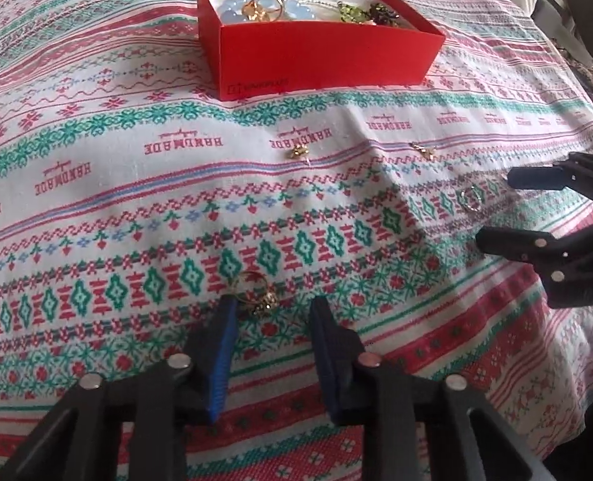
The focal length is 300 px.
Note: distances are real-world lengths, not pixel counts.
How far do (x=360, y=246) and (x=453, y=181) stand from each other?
94 mm

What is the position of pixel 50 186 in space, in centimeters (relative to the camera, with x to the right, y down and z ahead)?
(-13.2, -2.9, 11.7)

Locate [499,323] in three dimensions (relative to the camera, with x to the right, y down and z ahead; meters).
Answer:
(0.117, 0.048, 0.136)

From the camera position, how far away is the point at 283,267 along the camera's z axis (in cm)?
13.2

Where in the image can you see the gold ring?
(255, 297)

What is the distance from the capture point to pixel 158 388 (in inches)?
2.48

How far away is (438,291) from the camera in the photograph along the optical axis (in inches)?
5.41

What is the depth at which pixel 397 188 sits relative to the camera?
160 mm

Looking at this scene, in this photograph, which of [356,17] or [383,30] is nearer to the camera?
[383,30]

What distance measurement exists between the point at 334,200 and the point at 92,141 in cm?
13.5

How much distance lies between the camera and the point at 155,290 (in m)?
0.116

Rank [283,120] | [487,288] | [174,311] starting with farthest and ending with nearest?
[283,120] → [487,288] → [174,311]

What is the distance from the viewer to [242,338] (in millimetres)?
114

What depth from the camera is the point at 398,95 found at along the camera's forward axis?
0.673ft

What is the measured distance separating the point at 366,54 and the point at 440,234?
13.2 cm

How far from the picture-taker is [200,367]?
7.4cm

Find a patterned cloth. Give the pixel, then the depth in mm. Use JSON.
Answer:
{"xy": [92, 227], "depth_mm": 118}

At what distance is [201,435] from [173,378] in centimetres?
4.6
